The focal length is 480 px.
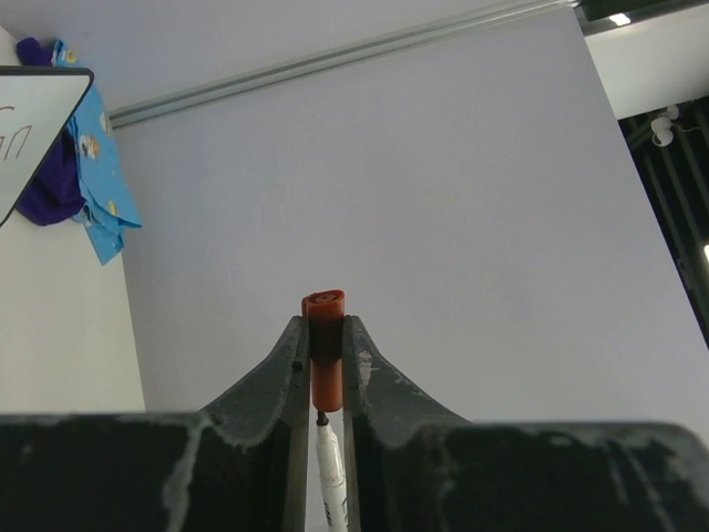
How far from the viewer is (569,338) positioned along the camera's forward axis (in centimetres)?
82.6

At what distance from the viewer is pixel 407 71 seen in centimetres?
92.4

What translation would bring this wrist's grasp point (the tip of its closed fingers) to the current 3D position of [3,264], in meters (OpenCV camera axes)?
(-0.398, -0.021, 0.384)

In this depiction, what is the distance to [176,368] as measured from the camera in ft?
2.785

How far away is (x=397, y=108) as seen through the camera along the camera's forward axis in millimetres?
913

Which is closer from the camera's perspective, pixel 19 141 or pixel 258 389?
pixel 258 389

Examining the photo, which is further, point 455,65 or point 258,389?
point 455,65

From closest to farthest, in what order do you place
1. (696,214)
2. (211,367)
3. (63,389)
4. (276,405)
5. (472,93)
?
(276,405) → (63,389) → (211,367) → (472,93) → (696,214)

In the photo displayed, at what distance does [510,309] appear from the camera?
2.754 ft

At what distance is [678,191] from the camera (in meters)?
2.268

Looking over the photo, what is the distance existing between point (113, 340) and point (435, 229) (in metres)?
0.570

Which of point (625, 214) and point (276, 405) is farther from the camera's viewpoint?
point (625, 214)

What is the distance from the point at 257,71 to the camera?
917mm

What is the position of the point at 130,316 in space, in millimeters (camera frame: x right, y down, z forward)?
(-378, 85, 786)

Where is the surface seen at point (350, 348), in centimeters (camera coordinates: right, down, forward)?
(-0.1, 1.9, 11.2)

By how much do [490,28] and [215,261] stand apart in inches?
27.11

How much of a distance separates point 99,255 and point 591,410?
0.840 meters

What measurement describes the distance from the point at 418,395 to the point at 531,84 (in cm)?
95.1

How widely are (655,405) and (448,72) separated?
2.248 feet

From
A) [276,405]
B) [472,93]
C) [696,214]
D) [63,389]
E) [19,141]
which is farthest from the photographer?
[696,214]

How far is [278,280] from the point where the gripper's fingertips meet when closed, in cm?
73.2

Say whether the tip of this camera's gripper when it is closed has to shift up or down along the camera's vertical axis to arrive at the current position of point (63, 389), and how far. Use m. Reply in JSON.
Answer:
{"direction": "down", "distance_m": 0.137}

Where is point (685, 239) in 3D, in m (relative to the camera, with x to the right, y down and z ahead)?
(1.559, -0.123, 2.318)

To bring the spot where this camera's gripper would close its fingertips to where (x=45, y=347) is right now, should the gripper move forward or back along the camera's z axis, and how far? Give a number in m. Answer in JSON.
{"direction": "forward", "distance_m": 0.418}

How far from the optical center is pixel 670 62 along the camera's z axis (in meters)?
1.756

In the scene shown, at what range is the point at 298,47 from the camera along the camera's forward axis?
891 mm

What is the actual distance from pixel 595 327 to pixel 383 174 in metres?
0.452
